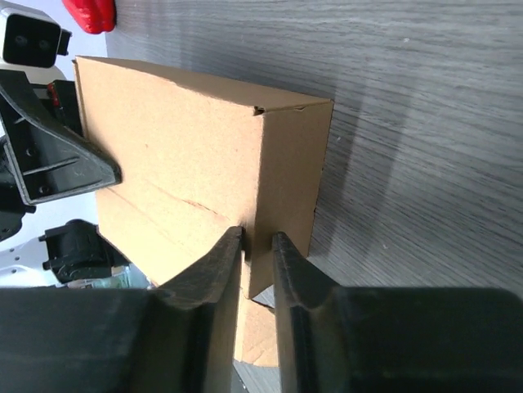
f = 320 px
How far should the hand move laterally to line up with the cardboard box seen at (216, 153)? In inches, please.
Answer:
From here, 0.7 inches to the left.
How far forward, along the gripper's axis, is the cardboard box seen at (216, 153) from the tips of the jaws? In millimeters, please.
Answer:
25 millimeters or so.
